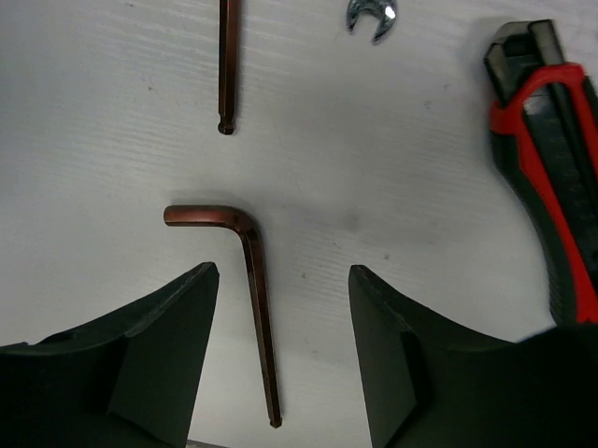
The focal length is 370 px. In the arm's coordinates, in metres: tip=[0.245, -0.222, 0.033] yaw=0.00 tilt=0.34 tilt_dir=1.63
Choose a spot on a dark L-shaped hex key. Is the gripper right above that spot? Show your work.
Dark L-shaped hex key: pixel (254, 281)
Going straight down, the gripper lands at: (284, 247)
Offset right in the image ~ -0.013 m
Offset up in the image ~ -0.016 m
Image right, in the arm's axes = (cos(yaw), sin(yaw)) = (cos(0.00), sin(0.00)) = (1.000, 0.000)
Image up, in the arm's axes = (-sin(yaw), cos(yaw)) = (0.000, 1.000)
Move = offset right * image right + offset up * image up = -0.013 * (1.000, 0.000) + (-0.016) * (0.000, 1.000) = (-0.013, -0.016) m
Target = tip + move = (0.245, -0.222) + (-0.013, -0.016) = (0.232, -0.238) m
Length of the move = sqrt((-0.013)**2 + (-0.016)**2) = 0.021 m
Lined up (within 0.02 m)? 0.021 >= 0.02, so no
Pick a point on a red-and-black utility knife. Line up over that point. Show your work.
Red-and-black utility knife: pixel (552, 168)
Going straight down, the gripper lands at: (284, 247)
Offset right in the image ~ 0.093 m
Offset up in the image ~ 0.046 m
Image right, in the arm's axes = (cos(yaw), sin(yaw)) = (cos(0.00), sin(0.00)) = (1.000, 0.000)
Image up, in the arm's axes = (-sin(yaw), cos(yaw)) = (0.000, 1.000)
Move = offset right * image right + offset up * image up = 0.093 * (1.000, 0.000) + 0.046 * (0.000, 1.000) = (0.093, 0.046) m
Target = tip + move = (0.245, -0.222) + (0.093, 0.046) = (0.338, -0.176) m
Length of the move = sqrt(0.093**2 + 0.046**2) = 0.104 m
Lined up to begin with (within 0.02 m)? 0.104 >= 0.02, so no
